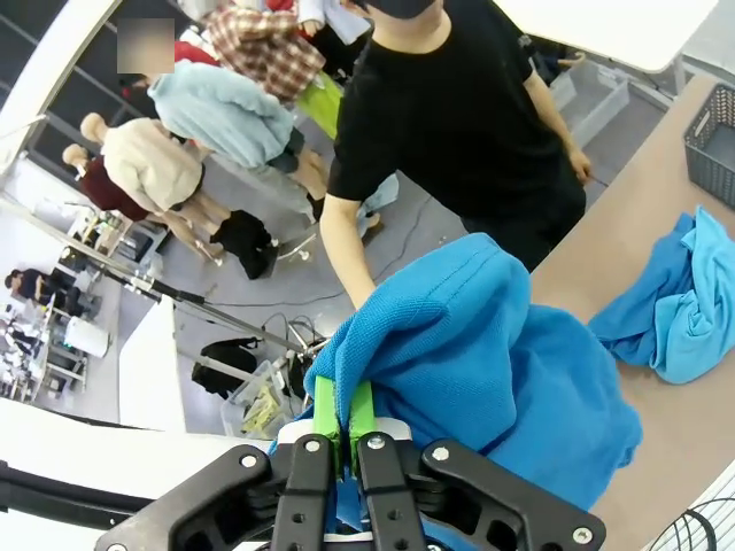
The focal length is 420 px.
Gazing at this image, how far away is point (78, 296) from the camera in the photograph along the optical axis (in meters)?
5.169

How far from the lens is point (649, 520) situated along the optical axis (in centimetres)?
51.2

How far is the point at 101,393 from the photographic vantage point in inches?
150.51

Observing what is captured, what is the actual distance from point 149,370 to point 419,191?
178.7 centimetres

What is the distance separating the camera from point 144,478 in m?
0.954

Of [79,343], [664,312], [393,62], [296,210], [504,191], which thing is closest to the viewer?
[664,312]

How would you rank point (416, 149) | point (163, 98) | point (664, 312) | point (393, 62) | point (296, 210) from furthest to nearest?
point (296, 210), point (163, 98), point (416, 149), point (393, 62), point (664, 312)

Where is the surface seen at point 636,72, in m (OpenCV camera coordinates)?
(1.561, -1.186, 1.767)

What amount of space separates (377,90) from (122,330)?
4749 millimetres

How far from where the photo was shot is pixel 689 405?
1.811ft

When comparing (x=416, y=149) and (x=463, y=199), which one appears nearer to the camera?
(x=416, y=149)

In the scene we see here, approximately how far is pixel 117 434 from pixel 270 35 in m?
1.805

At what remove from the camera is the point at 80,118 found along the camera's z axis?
463.2 centimetres

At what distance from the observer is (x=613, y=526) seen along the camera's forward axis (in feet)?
1.804

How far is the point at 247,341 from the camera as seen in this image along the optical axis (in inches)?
106.22

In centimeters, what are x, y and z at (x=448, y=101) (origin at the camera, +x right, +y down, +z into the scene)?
(17.0, -34.8, 73.8)

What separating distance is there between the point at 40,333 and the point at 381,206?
4.700m

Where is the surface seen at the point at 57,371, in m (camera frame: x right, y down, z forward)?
(-3.549, 1.039, 3.922)

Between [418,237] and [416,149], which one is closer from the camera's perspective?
[416,149]

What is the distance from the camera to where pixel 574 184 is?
99.9 cm

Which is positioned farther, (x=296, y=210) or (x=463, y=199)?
(x=296, y=210)

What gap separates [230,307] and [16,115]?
4.405 meters

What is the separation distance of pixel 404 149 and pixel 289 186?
205.4 centimetres
